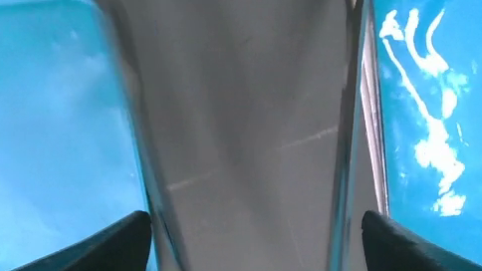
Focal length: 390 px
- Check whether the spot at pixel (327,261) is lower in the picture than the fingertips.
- Yes.
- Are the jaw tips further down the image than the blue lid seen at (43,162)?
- Yes.
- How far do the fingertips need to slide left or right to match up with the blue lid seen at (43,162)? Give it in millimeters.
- Left: 126 millimeters.
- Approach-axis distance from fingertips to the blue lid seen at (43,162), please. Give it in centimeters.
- 6.7 centimeters.
